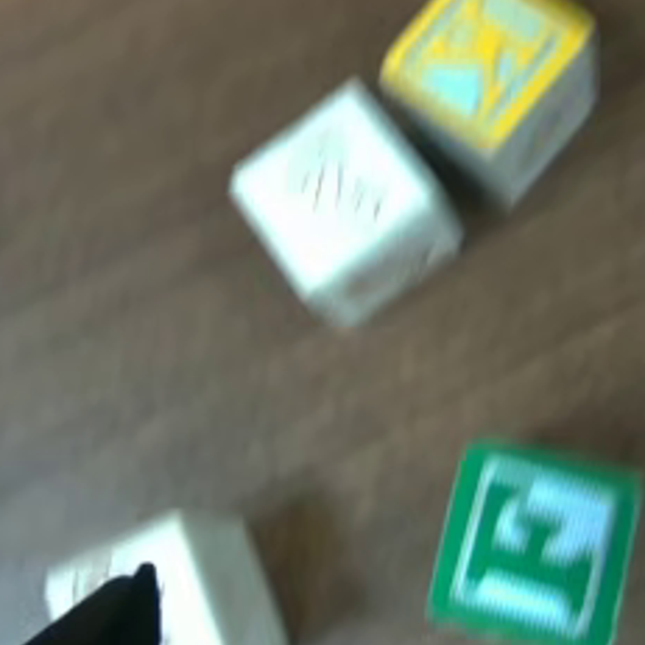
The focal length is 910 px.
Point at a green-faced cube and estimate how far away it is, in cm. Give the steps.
Location: (543, 512)
Edges: (514, 642), (561, 455)
Apparent size = √((561 - 514)² + (642 - 455)²) = 193 px
True size ≈ 3.1 cm
Depth = focal length × true size / apparent size = 910 × 3.1 / 193 = 14.6 cm
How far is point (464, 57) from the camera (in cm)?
17.5
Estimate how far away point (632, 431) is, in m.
0.178
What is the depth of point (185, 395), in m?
0.201
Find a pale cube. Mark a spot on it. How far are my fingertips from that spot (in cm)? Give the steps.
Where the fingertips would meet: at (411, 624), depth ≈ 9.5 cm
Pale cube: at (339, 194), depth ≈ 17.4 cm
Ahead = object depth - fingertip depth = 17.4 - 9.5 = 7.9 cm
Right of the fingertips ≈ -1.4 cm
Down from the fingertips ≈ -5.3 cm
Distance = √(ahead² + right² + down²) = √(7.9² + (-1.4)² + (-5.3)²) = 9.6 cm
